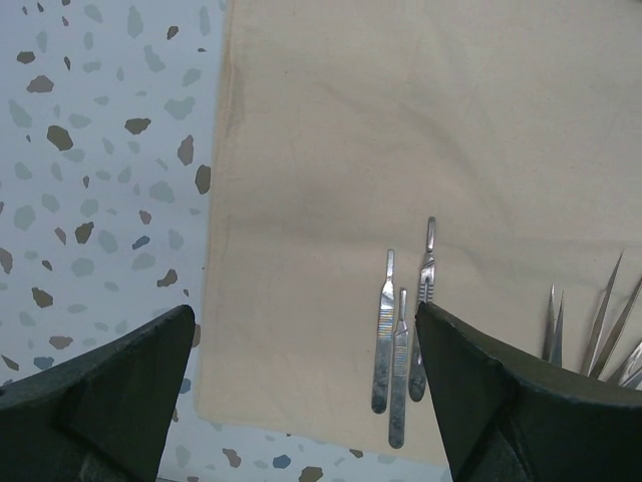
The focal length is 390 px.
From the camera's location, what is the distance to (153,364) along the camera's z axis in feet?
0.364

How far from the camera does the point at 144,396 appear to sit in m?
0.105

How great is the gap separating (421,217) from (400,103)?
0.075 m

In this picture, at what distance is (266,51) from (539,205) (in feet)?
0.669

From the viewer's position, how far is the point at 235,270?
0.936ft

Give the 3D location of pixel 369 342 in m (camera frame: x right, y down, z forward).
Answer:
(0.030, 0.071, 0.283)

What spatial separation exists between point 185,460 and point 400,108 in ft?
1.058

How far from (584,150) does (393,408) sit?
8.57 inches

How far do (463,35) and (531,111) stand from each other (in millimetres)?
63

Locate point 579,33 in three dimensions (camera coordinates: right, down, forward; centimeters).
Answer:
(15.1, -12.6, 23.1)

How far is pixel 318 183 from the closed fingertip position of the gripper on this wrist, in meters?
0.135

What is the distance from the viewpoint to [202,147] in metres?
0.272

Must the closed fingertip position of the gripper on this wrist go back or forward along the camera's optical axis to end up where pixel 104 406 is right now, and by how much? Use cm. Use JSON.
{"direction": "back", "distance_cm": 6.3}

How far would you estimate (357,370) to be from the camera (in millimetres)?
288

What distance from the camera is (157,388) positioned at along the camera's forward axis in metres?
0.113

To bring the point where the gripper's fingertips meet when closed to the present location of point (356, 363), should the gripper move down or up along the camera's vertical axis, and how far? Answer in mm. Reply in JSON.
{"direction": "down", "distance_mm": 63}

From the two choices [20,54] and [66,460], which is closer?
[66,460]

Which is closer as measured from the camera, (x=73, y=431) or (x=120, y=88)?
(x=73, y=431)

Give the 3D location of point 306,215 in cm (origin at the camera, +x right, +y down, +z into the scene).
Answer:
(-1.5, -2.0, 27.1)

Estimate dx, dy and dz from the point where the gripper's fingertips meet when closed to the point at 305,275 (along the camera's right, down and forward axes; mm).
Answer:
(-8, -2, 131)

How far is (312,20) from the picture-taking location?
0.248 meters

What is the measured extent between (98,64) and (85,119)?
3.9cm

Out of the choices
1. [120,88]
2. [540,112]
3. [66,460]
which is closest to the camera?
[66,460]

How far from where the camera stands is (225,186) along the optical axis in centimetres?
27.4

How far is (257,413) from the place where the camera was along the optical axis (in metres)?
0.305

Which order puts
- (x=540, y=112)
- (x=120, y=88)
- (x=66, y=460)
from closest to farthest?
(x=66, y=460)
(x=540, y=112)
(x=120, y=88)
